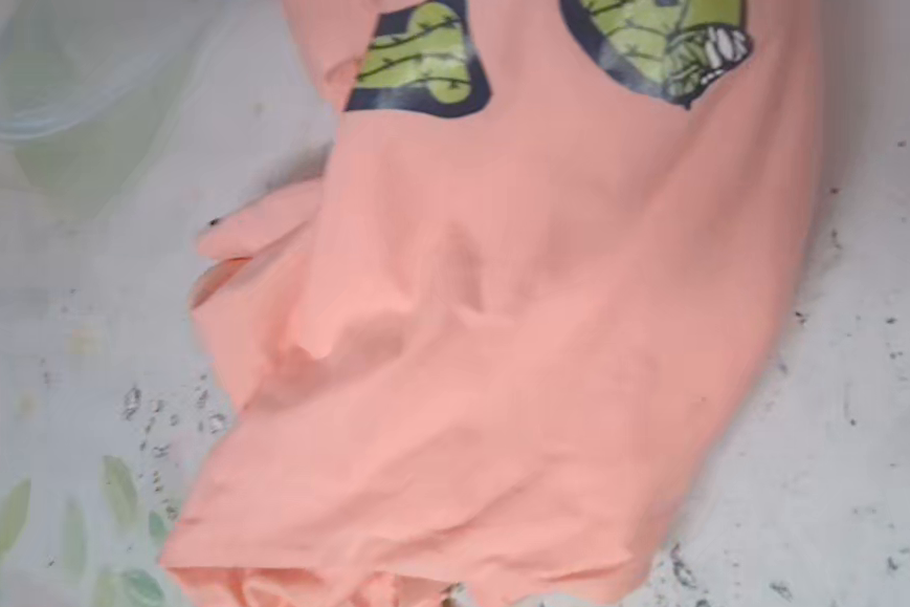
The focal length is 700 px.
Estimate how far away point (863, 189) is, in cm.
22.9
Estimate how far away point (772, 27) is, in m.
0.20
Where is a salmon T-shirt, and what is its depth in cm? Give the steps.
Location: (490, 319)
Opposite edges: (330, 157), (798, 266)
Size in the image = √((798 - 330)² + (266 - 157)²) = 481 px
Actual size ≈ 15.7 cm
Distance = focal length · actual size / size in the image = 700 · 15.7 / 481 = 22.8 cm
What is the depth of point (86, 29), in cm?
42.9
